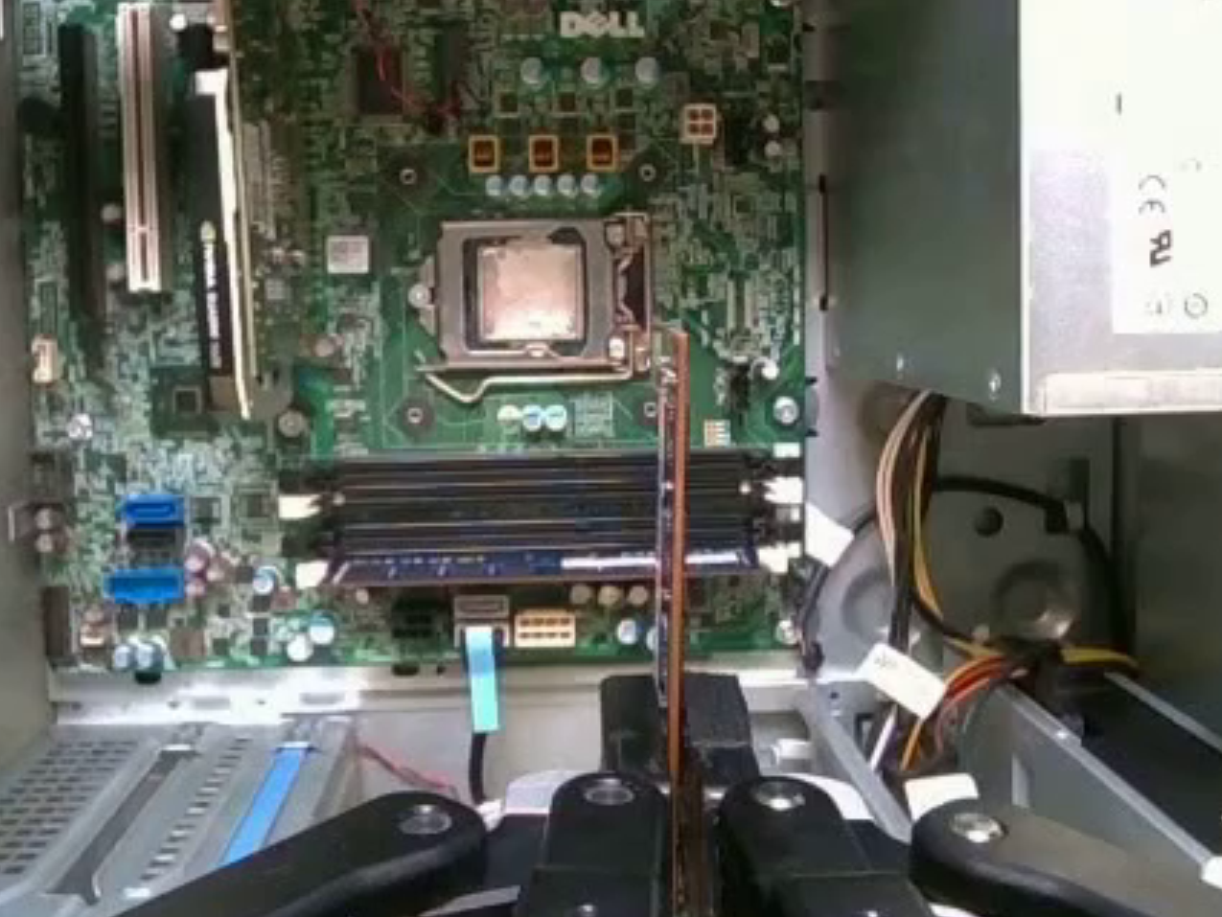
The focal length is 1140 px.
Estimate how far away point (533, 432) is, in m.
0.365
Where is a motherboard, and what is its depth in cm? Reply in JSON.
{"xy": [375, 199], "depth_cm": 35.8}
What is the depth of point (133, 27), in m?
0.339
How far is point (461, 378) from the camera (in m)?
0.362
